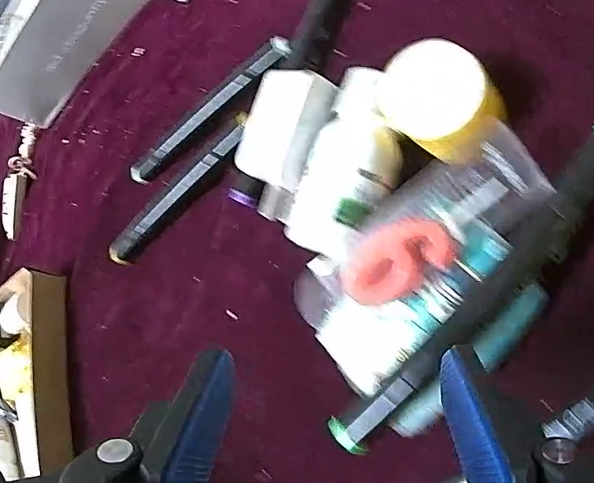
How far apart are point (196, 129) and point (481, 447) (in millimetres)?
251

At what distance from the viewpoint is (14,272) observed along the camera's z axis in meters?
0.50

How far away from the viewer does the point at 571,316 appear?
0.472 ft

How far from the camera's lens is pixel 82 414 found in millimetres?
342

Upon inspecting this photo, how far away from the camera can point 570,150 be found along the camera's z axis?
0.15 m

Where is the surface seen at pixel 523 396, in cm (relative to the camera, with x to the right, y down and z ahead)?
(7.8, 5.5, 14.9)

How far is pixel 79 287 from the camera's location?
1.223 feet

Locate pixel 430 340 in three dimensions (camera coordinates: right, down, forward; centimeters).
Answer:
(4.3, 3.2, 15.0)

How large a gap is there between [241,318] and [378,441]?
0.10 metres

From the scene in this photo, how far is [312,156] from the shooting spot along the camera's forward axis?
19.3cm

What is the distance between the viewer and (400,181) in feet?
0.64

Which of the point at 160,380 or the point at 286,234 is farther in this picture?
the point at 160,380

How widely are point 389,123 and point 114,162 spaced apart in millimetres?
266

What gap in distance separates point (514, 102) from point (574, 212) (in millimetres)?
64

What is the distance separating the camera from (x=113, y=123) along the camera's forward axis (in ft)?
1.27

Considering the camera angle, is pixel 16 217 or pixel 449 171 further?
pixel 16 217

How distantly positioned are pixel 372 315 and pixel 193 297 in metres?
0.13

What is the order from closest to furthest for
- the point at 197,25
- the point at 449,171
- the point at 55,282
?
the point at 449,171, the point at 197,25, the point at 55,282

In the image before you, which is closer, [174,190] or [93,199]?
[174,190]

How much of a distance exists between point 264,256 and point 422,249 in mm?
103

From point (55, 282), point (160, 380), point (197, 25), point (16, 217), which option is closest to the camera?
point (160, 380)

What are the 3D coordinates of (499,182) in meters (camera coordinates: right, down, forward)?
(0.063, -0.019, 0.141)

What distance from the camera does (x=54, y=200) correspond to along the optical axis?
1.465 ft
